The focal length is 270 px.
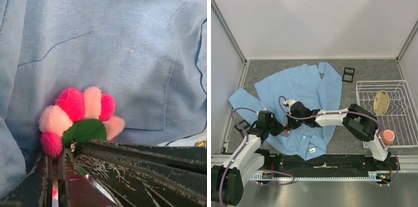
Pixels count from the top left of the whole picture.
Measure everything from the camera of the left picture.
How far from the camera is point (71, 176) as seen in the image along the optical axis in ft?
0.341

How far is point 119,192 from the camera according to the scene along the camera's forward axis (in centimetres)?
12.8

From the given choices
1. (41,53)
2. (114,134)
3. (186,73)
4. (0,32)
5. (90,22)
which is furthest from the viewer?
(186,73)

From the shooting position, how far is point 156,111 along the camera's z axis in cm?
19.9

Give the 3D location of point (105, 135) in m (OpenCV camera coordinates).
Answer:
(0.000, 0.017, 0.150)

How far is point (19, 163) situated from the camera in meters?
0.110

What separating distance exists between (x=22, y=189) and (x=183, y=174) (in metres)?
0.066

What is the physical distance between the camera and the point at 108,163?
13.4cm

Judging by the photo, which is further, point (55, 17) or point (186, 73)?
point (186, 73)

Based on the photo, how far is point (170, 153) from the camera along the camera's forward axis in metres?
0.125

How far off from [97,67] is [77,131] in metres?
0.037

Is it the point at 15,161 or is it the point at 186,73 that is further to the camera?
the point at 186,73

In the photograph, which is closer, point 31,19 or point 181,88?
point 31,19

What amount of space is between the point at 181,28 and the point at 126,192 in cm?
11.3

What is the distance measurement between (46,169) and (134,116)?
9.3 cm

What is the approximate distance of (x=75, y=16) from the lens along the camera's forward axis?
0.428 ft

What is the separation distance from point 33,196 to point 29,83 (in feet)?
0.175

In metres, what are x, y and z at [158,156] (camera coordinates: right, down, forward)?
(0.024, 0.023, 0.125)

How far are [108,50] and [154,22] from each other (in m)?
0.038

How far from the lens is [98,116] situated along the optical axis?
0.489 ft

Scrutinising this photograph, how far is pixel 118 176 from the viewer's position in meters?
0.130

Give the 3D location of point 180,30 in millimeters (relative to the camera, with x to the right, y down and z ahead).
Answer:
(48, -46, 186)

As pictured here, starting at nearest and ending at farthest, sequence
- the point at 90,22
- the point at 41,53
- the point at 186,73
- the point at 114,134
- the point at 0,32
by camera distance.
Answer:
the point at 0,32 → the point at 41,53 → the point at 90,22 → the point at 114,134 → the point at 186,73
